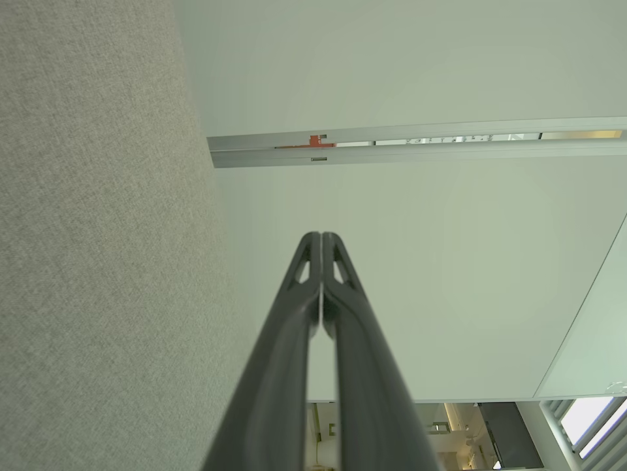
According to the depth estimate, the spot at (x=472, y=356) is 103.6 cm from the camera.
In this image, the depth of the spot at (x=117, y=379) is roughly 20.4 cm.
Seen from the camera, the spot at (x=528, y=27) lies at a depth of 54.2 cm.
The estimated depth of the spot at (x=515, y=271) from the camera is 84.5 cm.
